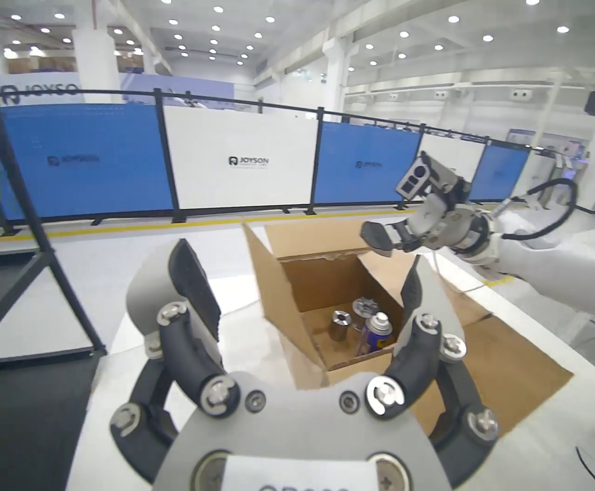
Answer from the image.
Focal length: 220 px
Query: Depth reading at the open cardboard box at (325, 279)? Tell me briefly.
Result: The camera is 0.51 m from the open cardboard box at (325, 279).
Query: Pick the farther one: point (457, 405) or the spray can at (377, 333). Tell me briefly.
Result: The spray can at (377, 333) is further away.
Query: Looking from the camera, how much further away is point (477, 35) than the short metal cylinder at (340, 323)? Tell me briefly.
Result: Roughly 3.74 m.
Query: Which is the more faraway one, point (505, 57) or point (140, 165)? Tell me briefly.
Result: Point (505, 57) is farther.
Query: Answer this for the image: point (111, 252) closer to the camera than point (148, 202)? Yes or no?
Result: Yes.
